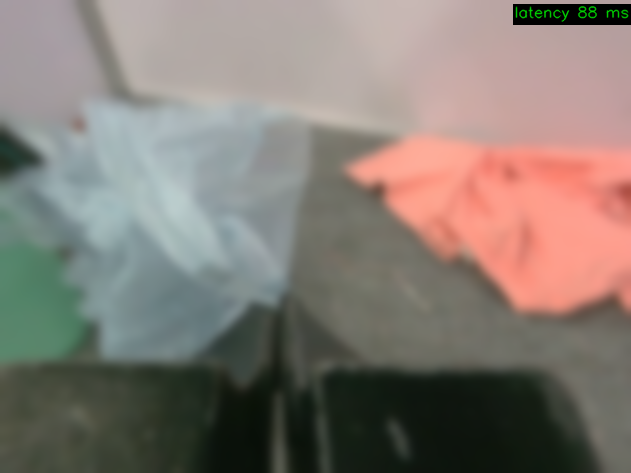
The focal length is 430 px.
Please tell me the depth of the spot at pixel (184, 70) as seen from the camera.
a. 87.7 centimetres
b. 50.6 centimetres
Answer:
a
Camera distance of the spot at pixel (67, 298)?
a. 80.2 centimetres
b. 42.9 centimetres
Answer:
b
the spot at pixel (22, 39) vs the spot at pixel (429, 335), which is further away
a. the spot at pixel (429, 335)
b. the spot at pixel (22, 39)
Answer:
b
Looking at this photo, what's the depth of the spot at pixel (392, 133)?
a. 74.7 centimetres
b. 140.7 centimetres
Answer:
a
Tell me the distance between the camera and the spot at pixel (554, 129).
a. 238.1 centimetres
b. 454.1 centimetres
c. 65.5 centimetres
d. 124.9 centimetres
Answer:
c
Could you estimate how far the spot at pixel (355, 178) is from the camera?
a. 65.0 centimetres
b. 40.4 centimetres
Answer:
a
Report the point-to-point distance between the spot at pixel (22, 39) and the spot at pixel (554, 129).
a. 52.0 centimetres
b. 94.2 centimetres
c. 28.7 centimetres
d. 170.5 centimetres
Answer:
b
